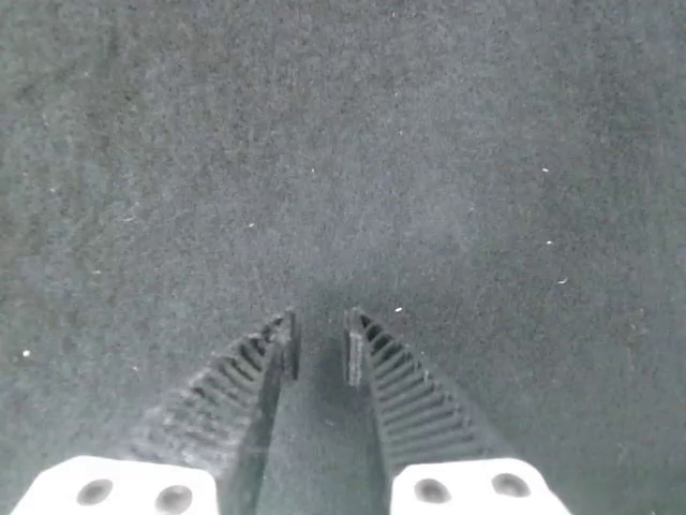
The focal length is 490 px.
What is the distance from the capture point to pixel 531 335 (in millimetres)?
141

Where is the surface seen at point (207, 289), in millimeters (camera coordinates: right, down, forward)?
(-37, 11, 138)

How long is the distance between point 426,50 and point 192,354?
0.368 feet

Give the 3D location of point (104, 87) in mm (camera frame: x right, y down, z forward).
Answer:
(-68, -48, 141)

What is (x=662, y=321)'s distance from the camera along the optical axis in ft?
0.470

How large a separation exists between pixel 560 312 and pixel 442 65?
0.081 meters

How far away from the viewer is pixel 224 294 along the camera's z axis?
138mm

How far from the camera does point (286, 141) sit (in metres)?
0.143

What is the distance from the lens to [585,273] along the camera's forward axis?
144mm

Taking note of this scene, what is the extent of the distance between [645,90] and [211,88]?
131 millimetres

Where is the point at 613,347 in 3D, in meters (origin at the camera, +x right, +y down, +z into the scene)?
(0.080, 0.028, 0.142)

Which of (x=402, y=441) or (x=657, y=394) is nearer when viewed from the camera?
(x=402, y=441)

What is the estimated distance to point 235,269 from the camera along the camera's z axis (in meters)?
0.139

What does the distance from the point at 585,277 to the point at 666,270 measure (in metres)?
0.025

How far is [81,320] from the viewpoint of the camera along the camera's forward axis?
0.136 m

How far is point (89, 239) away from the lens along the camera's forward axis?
138mm

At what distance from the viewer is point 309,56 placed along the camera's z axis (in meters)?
0.145

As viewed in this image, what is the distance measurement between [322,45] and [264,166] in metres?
0.041

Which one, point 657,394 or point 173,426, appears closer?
point 173,426

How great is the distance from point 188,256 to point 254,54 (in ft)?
0.206
